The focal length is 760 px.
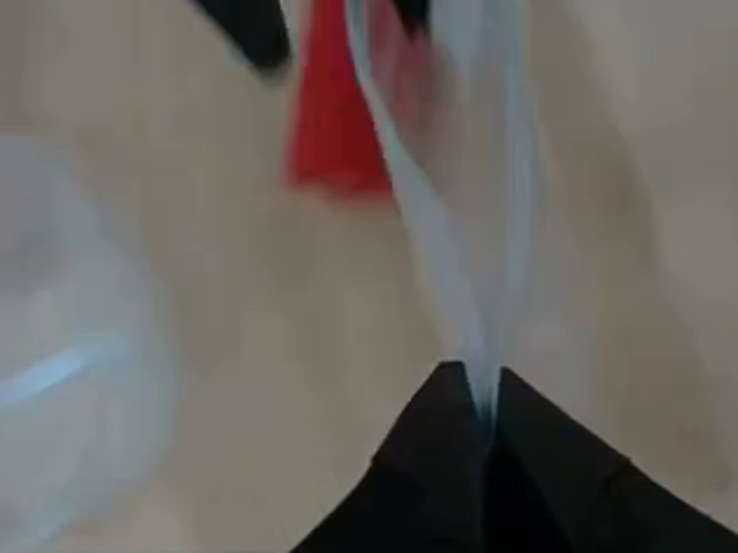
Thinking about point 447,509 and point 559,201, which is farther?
point 559,201

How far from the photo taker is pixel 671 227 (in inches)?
10.36

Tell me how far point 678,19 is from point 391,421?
0.608 feet

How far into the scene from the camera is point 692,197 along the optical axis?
0.262 m

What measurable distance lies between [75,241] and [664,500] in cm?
33.6

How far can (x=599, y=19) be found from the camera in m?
0.283

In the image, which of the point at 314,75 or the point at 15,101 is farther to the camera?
the point at 15,101

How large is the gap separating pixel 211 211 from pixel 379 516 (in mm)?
283

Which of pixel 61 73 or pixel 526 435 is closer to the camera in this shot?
pixel 526 435

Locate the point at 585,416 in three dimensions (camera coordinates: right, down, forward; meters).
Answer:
(0.077, 0.050, 0.265)

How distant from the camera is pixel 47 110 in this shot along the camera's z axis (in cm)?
37.6

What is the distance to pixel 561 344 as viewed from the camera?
10.70 inches

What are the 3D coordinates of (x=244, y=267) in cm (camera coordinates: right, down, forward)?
(-5.2, -0.4, 32.4)

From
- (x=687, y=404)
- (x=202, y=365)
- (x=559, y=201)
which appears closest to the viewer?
(x=687, y=404)

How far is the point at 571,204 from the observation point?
27.7cm

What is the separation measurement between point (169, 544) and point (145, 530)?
1.3 centimetres

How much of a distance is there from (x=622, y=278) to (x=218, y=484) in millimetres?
181

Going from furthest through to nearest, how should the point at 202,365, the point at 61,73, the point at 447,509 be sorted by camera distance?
the point at 61,73
the point at 202,365
the point at 447,509

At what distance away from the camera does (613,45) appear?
279 mm

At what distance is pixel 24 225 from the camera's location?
14.62 inches

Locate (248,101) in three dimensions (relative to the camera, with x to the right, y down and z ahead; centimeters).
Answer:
(-5.2, -7.7, 33.5)

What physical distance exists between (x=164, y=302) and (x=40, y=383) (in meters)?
0.074

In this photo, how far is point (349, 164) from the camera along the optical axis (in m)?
0.278
